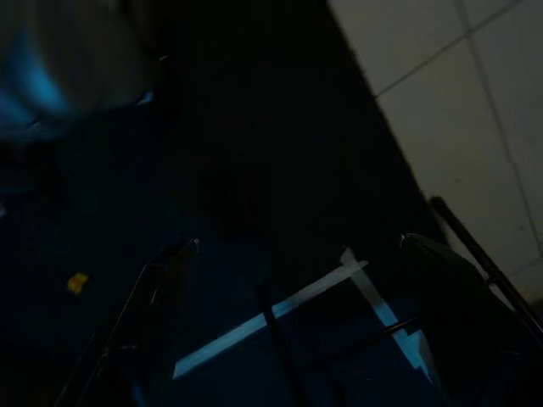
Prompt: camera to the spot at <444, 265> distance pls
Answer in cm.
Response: approx. 8.8cm

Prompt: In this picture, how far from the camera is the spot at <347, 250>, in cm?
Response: approx. 80.0cm

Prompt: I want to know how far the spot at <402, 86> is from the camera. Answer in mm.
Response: approx. 723mm

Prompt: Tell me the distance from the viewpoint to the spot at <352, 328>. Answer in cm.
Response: approx. 88.5cm

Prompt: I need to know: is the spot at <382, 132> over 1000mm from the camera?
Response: no

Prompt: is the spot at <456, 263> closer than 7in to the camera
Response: yes

